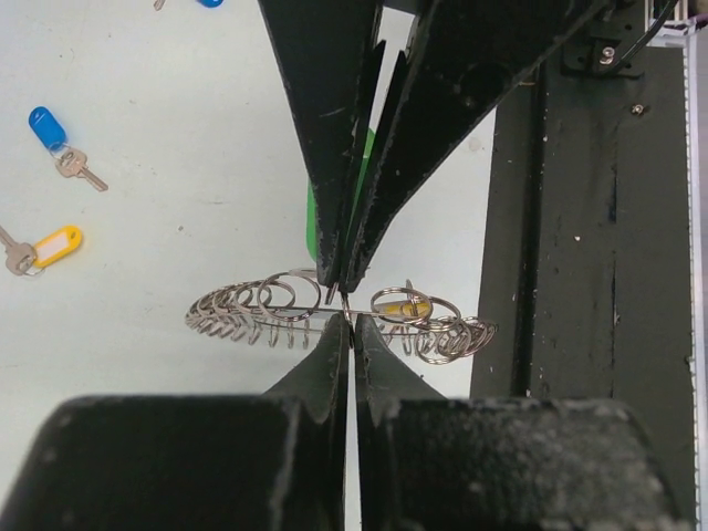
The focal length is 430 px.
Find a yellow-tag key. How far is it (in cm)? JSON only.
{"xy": [53, 246], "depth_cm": 35.0}
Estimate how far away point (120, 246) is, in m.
0.354
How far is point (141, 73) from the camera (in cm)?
39.4
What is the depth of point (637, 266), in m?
0.341
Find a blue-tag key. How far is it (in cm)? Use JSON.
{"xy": [50, 131], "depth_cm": 37.3}
